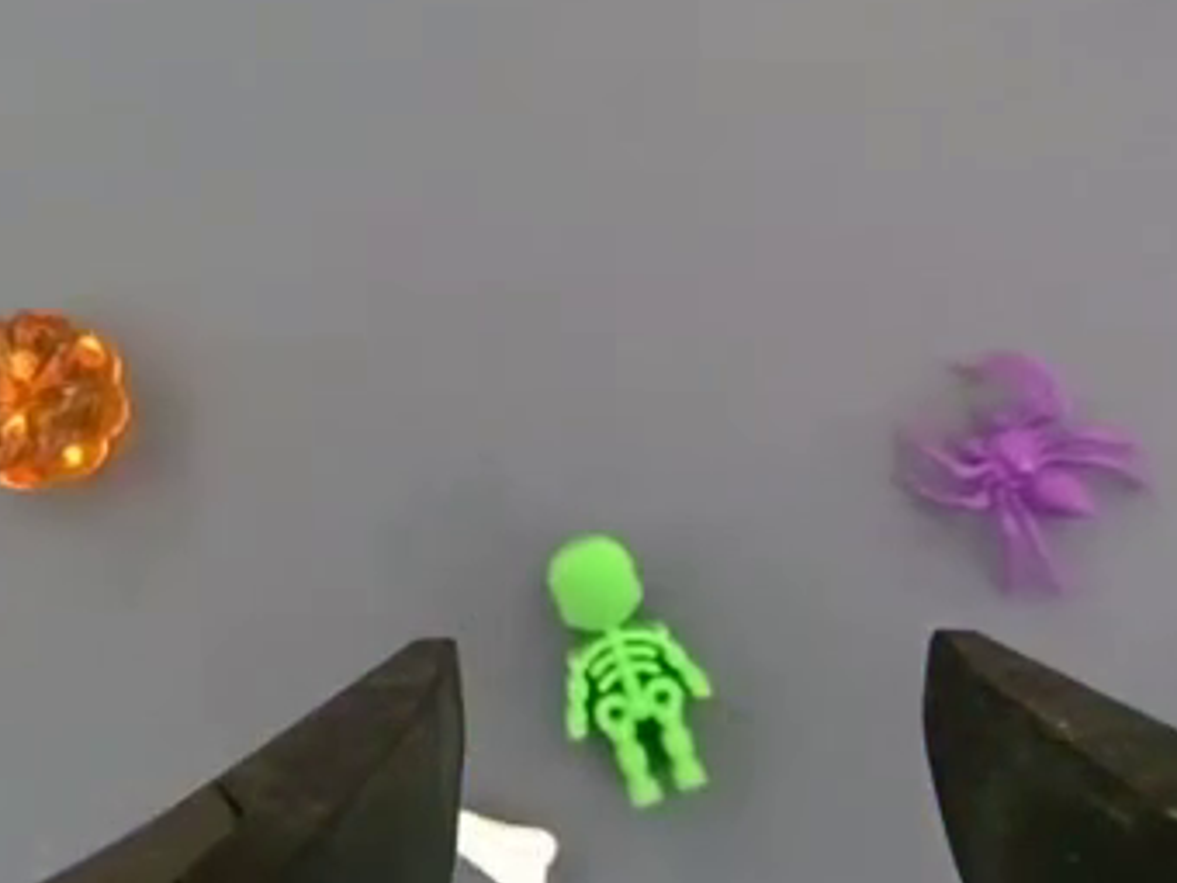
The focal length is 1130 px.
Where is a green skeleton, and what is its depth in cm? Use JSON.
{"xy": [624, 673], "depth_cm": 14.2}
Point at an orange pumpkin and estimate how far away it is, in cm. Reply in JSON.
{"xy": [29, 399], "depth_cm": 14.5}
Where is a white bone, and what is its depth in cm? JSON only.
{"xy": [503, 853], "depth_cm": 14.7}
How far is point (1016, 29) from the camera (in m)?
0.155
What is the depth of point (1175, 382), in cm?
15.4
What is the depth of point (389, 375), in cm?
15.3
